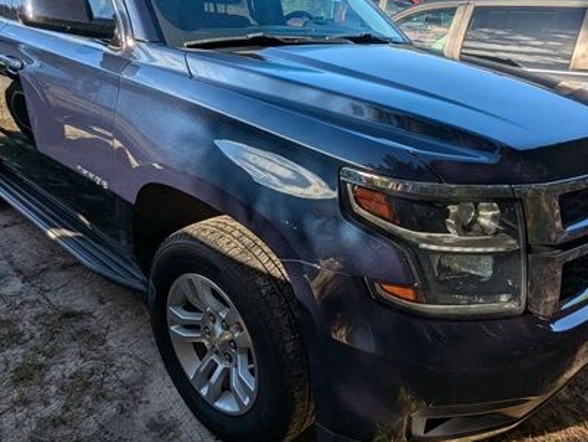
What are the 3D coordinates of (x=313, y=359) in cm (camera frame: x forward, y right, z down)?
(171, 6, 41)

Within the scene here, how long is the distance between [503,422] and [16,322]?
2459mm

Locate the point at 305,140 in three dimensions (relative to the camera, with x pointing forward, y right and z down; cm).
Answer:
(171, 4, -25)

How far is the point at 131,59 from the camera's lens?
234 centimetres

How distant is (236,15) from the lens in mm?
2654

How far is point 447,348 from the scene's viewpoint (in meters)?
1.53

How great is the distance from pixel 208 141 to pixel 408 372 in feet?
3.28

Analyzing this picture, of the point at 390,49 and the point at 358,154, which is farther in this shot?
the point at 390,49

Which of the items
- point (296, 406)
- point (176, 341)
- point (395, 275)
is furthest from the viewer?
point (176, 341)

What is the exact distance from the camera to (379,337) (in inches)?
61.0

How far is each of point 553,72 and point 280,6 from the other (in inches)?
105

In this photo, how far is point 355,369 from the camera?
1.60 m

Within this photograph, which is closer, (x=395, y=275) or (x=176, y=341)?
(x=395, y=275)

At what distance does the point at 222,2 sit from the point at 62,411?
6.33ft

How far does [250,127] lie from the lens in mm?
1859

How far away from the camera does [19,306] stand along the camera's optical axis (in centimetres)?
320

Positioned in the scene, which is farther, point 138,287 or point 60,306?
point 60,306

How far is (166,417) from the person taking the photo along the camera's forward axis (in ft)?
7.83

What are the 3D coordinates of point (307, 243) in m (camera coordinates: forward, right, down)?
(1.65, 0.04, 0.06)

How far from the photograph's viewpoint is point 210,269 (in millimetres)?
1985

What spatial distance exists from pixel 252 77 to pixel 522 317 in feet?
3.91

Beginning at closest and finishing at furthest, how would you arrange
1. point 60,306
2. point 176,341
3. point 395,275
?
point 395,275, point 176,341, point 60,306

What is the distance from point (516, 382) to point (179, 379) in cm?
135
